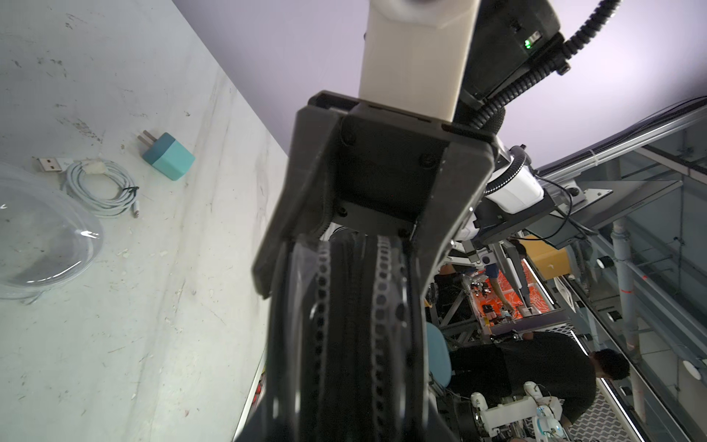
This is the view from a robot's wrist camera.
Would you say the teal plug adapter @ (x=168, y=156) sits under 8 inches away from the camera? True or false?
false
I'd like the distance from the camera to the surface at (x=173, y=269). Answer in a sentence.
The surface at (x=173, y=269) lies at roughly 11.8 inches from the camera.
For this image, determine the depth of the surface at (x=538, y=415). Answer in a sentence.
The range from the camera to the surface at (x=538, y=415) is 27.4 inches.
I'm trying to tell which is farther from the camera, the surface at (x=274, y=309) or the surface at (x=424, y=232). Answer in a sentence.
Comparing how far the surface at (x=274, y=309) and the surface at (x=424, y=232) are from the camera, the farther is the surface at (x=424, y=232).
Need to know how much deeper the surface at (x=469, y=425) is than the surface at (x=243, y=330). Answer in a sentence.
The difference in camera distance, the surface at (x=469, y=425) minus the surface at (x=243, y=330), is 19.1 inches.
